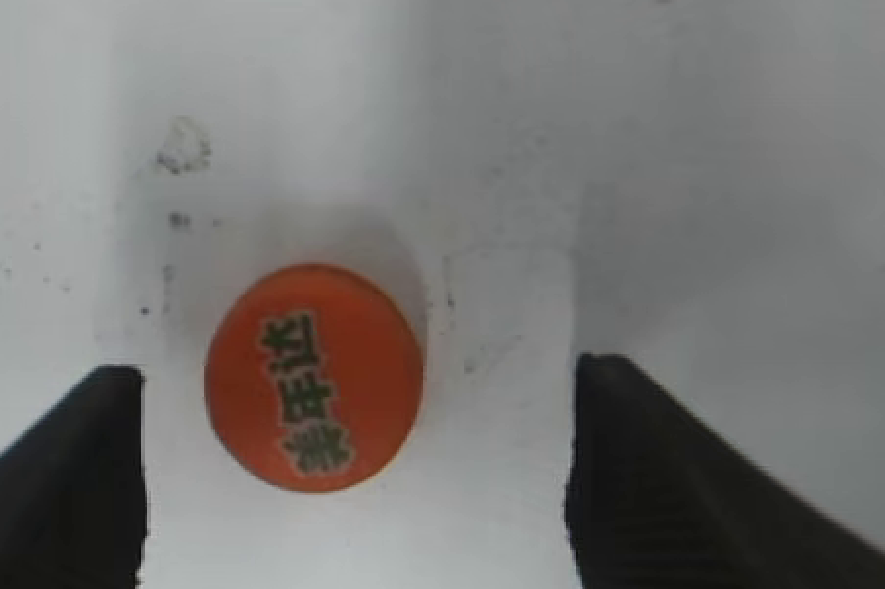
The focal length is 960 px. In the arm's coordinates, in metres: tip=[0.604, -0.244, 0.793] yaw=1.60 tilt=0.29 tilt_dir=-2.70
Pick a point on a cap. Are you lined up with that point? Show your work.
Cap: pixel (316, 372)
Spot straight below the gripper: (361, 428)
Offset right in the image ~ -0.006 m
Offset up in the image ~ 0.007 m
Image right, in the arm's axes = (cos(yaw), sin(yaw)) = (cos(1.60), sin(1.60)) = (-0.029, 1.000)
Image up, in the arm's axes = (-sin(yaw), cos(yaw)) = (-1.000, -0.029)
Move = offset right * image right + offset up * image up = -0.006 * (-0.029, 1.000) + 0.007 * (-1.000, -0.029) = (-0.007, -0.006) m
New position = tip + move = (0.604, -0.244) + (-0.007, -0.006) = (0.597, -0.250) m
Length of the move = sqrt((-0.007)**2 + (-0.006)**2) = 0.009 m
Lined up (within 0.02 m)? 0.009 < 0.02, so yes
